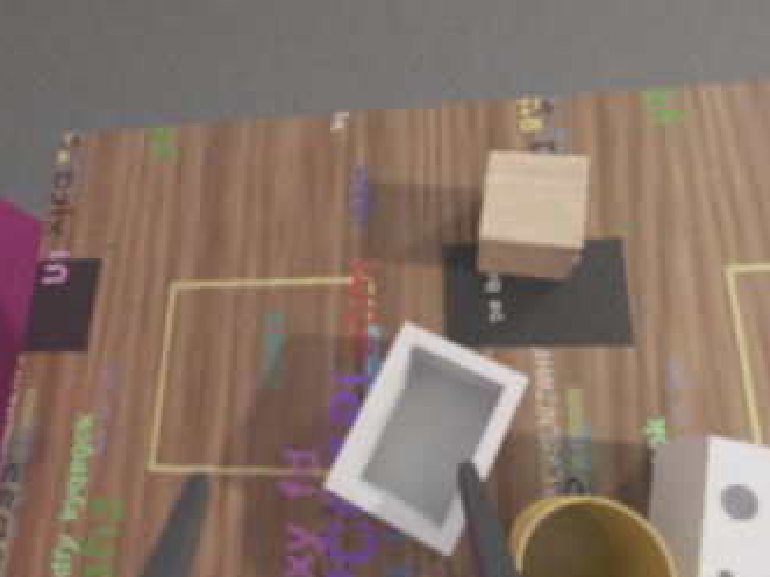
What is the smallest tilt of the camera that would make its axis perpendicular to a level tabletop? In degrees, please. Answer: 19°
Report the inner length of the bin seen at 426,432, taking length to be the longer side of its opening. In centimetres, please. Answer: 6.9 cm
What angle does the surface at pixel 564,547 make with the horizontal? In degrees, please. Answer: 0°
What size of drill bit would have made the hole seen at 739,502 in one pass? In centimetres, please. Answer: 1.3 cm
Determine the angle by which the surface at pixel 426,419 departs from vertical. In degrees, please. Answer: 90°
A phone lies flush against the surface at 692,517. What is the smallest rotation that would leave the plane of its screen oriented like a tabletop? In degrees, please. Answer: 89°
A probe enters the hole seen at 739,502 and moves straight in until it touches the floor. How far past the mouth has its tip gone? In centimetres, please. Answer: 0.9 cm
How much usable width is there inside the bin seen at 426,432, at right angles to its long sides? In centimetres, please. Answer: 4.7 cm
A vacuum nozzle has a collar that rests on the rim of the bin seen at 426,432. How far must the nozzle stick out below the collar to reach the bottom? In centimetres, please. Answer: 3.9 cm
